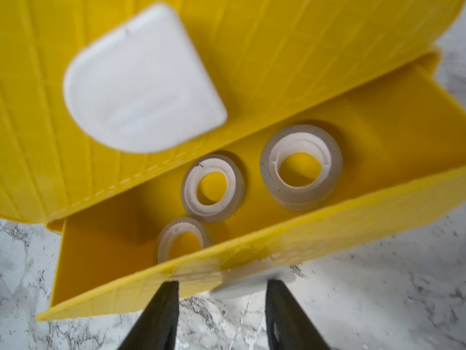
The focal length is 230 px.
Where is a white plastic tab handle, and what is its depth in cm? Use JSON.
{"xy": [141, 95], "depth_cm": 5.8}
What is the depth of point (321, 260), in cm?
19.3
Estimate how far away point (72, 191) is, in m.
0.097
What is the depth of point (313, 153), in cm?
14.4
